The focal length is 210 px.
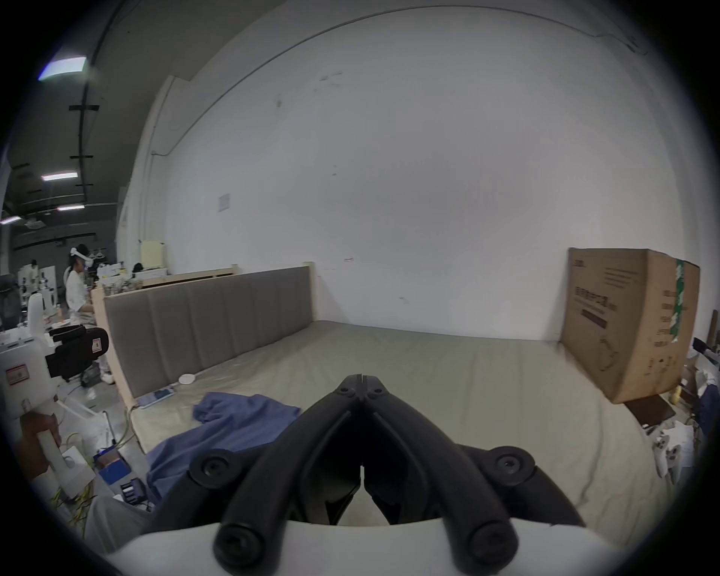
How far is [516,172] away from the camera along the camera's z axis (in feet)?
2.579

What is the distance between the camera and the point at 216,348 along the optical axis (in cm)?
72.6

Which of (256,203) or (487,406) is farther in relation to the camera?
(256,203)

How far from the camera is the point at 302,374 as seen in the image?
709 mm

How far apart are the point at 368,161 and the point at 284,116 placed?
0.956 m

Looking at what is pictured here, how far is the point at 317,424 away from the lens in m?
0.067

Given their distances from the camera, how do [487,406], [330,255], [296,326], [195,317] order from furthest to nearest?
1. [330,255]
2. [296,326]
3. [195,317]
4. [487,406]

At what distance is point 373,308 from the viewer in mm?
1243

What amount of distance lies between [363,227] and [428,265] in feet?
1.403

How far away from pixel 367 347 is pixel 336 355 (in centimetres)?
15.4

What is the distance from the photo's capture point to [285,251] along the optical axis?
4.783 feet

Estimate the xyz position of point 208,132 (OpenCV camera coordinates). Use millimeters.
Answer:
(-1971, -2038, 1811)

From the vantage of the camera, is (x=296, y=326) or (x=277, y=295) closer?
(x=277, y=295)

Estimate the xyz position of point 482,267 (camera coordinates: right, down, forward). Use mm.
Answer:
(619, -105, 957)

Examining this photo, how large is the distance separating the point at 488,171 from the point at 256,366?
4.608ft

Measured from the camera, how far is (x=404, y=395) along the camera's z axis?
58.4 cm

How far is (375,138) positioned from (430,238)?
0.686m

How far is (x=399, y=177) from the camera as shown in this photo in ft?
3.463

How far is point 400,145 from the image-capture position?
40.05 inches

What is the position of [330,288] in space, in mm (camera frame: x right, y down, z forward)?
(-183, 1, 1346)

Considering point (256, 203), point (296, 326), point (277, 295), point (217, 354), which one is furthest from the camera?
point (256, 203)

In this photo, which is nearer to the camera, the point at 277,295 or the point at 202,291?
the point at 202,291

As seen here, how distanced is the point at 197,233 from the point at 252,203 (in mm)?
1178
